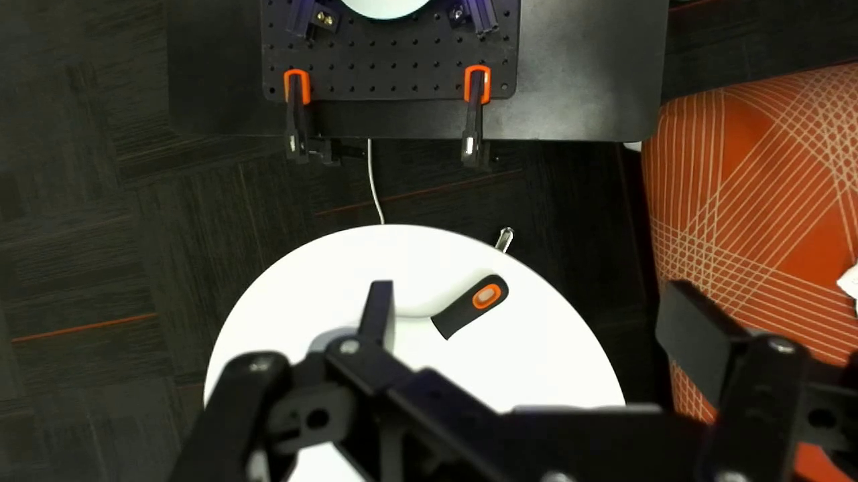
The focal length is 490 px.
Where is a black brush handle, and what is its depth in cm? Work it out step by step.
Location: (469, 308)
Opposite edges: (438, 331), (504, 281)
Span in pixels = √((504 - 438)² + (331 - 281)²) = 83 px
Real span ≈ 10.4 cm
Distance = focal length · real span / span in pixels = 490 · 10.4 / 83 = 61.4 cm
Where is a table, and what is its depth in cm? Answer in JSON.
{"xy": [288, 302], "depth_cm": 67.8}
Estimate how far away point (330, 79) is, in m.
0.619
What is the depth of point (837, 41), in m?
1.185
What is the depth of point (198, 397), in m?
1.598
